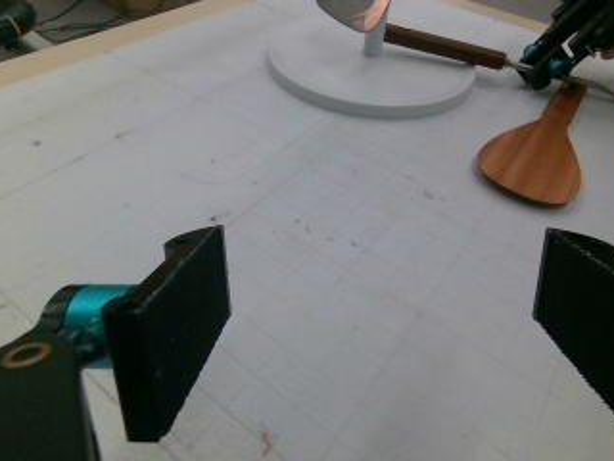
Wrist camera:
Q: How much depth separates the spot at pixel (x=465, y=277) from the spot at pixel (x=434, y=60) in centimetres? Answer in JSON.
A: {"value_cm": 17.1}
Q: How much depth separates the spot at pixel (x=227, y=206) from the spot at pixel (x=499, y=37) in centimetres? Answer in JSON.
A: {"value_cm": 21.9}
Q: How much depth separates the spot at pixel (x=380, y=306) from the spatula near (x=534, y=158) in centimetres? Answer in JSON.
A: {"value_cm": 8.5}
